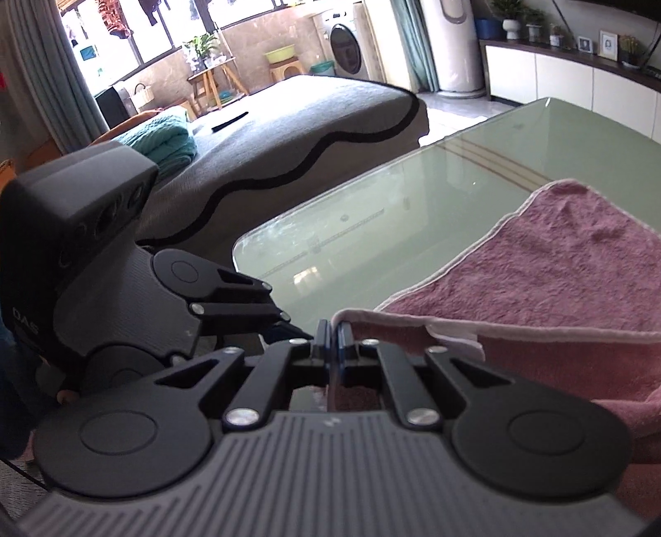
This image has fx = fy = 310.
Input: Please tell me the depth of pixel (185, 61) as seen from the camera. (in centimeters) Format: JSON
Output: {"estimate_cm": 222.9}
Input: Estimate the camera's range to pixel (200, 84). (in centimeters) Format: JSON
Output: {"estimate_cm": 227.2}
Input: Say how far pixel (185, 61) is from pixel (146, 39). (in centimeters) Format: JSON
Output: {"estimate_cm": 52.4}
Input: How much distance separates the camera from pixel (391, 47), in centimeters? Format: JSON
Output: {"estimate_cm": 180.8}
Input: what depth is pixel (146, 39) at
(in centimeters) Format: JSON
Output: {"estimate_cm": 195.8}
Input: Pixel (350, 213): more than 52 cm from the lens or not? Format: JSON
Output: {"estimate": false}
